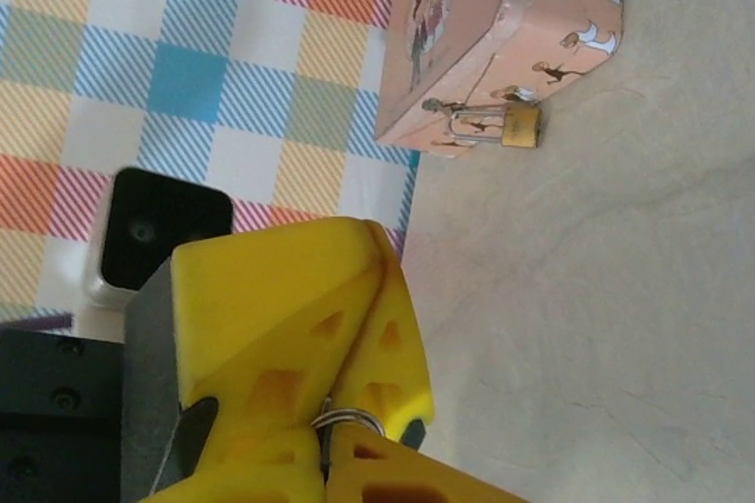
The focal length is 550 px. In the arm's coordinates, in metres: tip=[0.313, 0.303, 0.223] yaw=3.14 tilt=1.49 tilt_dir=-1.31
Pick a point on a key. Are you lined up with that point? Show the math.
Key: at (325, 440)
Spot straight below the gripper: (324, 457)
Gap right in the picture: about 0.010 m
Gap up in the picture: about -0.003 m
Picture right, in the arm's axes = (cos(yaw), sin(yaw)) = (cos(3.14), sin(3.14)) = (-1.000, 0.002)
Picture up, in the arm's axes = (-sin(yaw), cos(yaw)) = (-0.002, -1.000)
Move = gap right * picture right + gap up * picture up = 0.010 * (-1.000, 0.002) + (-0.003) * (-0.002, -1.000) = (-0.010, 0.003) m
New position = tip + move = (0.313, 0.303) + (-0.010, 0.003) = (0.303, 0.306) m
Length of the move = sqrt((-0.010)^2 + 0.003^2) = 0.010 m
Lined up (within 0.02 m)? 0.010 < 0.02, so yes
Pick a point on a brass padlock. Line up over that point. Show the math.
Brass padlock: at (518, 126)
Spot straight below the gripper: (324, 457)
Gap right in the picture: about -0.074 m (as if seen from straight overhead; perspective puts the point's pixel right of the landing spot)
Gap up in the picture: about 0.330 m
Picture right, in the arm's axes = (cos(yaw), sin(yaw)) = (cos(3.14), sin(3.14)) = (-1.000, 0.002)
Picture up, in the arm's axes = (-sin(yaw), cos(yaw)) = (-0.002, -1.000)
Move = gap right * picture right + gap up * picture up = -0.074 * (-1.000, 0.002) + 0.330 * (-0.002, -1.000) = (0.073, -0.330) m
New position = tip + move = (0.313, 0.303) + (0.073, -0.330) = (0.386, -0.027) m
Length of the move = sqrt(0.073^2 + (-0.330)^2) = 0.338 m
Lined up before the move (within 0.02 m)? 0.338 >= 0.02, so no
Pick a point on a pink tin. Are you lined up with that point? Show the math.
Pink tin: at (504, 11)
Spot straight below the gripper: (324, 457)
Gap right in the picture: about 0.007 m
Gap up in the picture: about 0.300 m
Picture right, in the arm's axes = (cos(yaw), sin(yaw)) = (cos(3.14), sin(3.14)) = (-1.000, 0.002)
Picture up, in the arm's axes = (-sin(yaw), cos(yaw)) = (-0.002, -1.000)
Move = gap right * picture right + gap up * picture up = 0.007 * (-1.000, 0.002) + 0.300 * (-0.002, -1.000) = (-0.008, -0.300) m
New position = tip + move = (0.313, 0.303) + (-0.008, -0.300) = (0.305, 0.003) m
Length of the move = sqrt((-0.008)^2 + (-0.300)^2) = 0.300 m
Lined up (within 0.02 m)? 0.300 >= 0.02, so no
